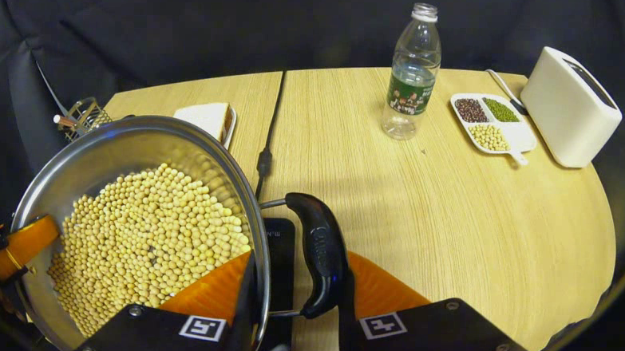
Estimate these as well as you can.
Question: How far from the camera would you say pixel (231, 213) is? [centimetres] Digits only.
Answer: 20

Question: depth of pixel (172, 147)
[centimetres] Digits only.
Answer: 20

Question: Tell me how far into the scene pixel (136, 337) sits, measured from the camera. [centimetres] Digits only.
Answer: 5

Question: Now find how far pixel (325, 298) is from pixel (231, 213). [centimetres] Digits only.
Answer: 11

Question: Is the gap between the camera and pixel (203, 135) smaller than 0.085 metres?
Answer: no

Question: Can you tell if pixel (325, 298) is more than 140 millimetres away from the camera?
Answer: no

